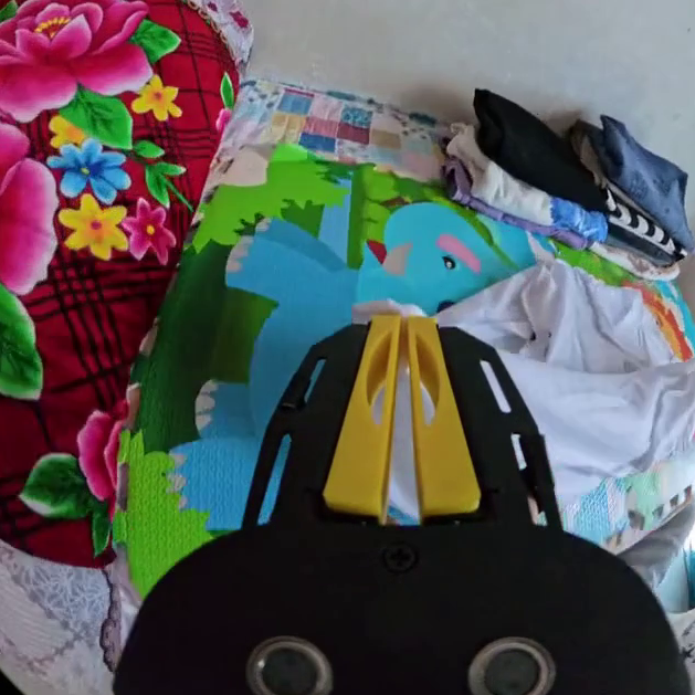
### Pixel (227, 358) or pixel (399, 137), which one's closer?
Pixel (227, 358) is closest.

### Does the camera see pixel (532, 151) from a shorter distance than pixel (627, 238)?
Yes

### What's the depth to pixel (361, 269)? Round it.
It's 18 inches away.

